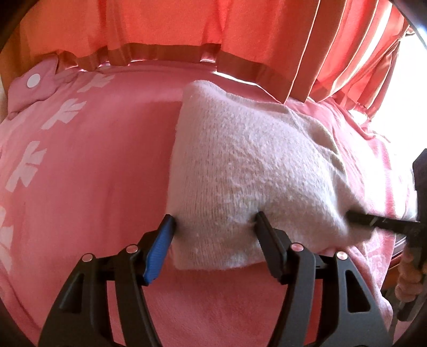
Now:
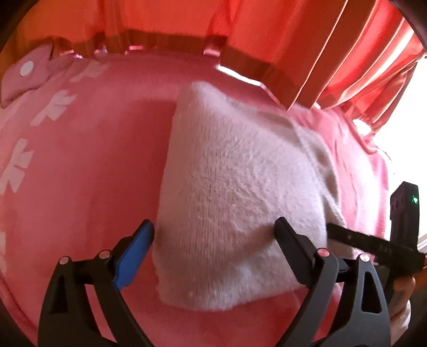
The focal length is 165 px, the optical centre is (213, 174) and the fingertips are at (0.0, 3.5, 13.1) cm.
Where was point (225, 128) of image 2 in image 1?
[226, 117]
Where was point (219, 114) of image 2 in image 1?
[220, 105]
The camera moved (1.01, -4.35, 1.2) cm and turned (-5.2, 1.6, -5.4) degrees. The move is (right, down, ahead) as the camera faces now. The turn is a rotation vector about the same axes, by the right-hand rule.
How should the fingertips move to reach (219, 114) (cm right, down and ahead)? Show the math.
Match in image 1: (220, 105)
Lens distortion: too large to triangulate
Estimated depth ≈ 16.5 cm
Right of the camera ≈ 0.7 cm
Down from the camera ≈ -6.3 cm
From the fingertips = (right, down, depth) - fingertips = (0.7, -6.3, 16.5) - (0.0, 3.5, 13.1) = (0.7, -9.8, 3.4) cm
Between the fingers? no
